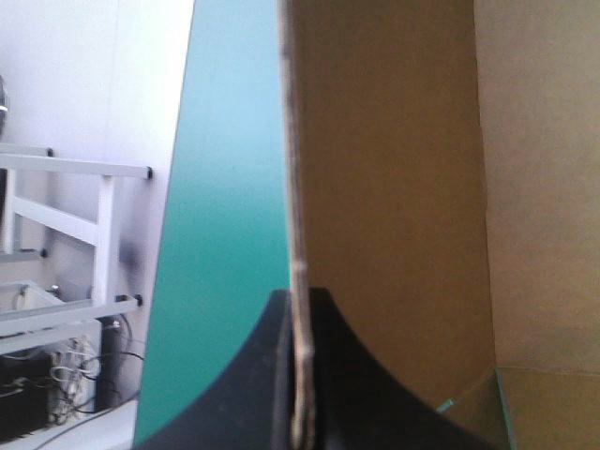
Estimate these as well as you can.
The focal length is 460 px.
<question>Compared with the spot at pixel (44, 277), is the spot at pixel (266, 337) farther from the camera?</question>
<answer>No</answer>
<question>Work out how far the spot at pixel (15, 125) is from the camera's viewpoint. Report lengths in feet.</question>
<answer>Approximately 8.8 ft.</answer>
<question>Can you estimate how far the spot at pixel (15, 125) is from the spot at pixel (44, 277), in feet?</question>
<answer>Looks like 3.0 ft.</answer>
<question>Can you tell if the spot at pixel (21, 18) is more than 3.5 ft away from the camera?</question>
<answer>Yes</answer>
